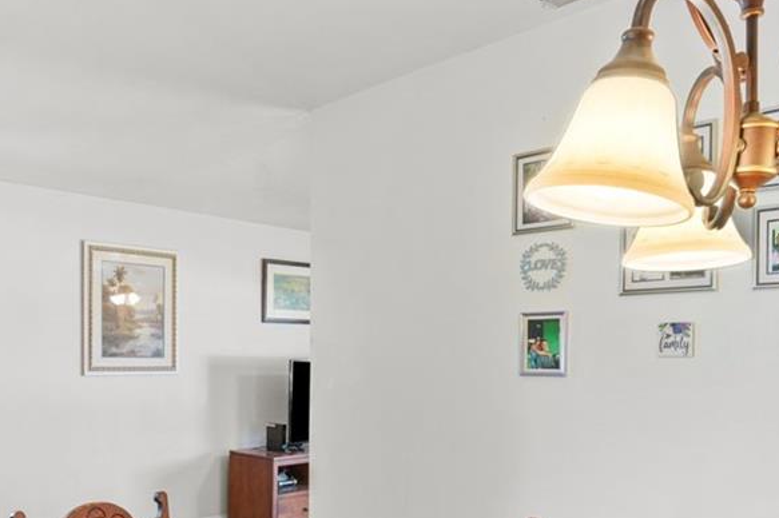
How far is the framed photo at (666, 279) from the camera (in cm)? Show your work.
Edge pixels: (618, 272), (717, 272)
Actual span ~ 28.5 cm
Span in pixels = 717 - 618 = 99 px
Focal length ~ 790 px
Depth = focal length * actual span / span in pixels = 790 * 28.5 / 99 = 227.4 cm
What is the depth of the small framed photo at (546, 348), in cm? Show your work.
Edge pixels: (543, 312), (543, 376)
Actual span ~ 20.9 cm
Span in pixels = 376 - 312 = 64 px
Depth = focal length * actual span / span in pixels = 790 * 20.9 / 64 = 258.0 cm
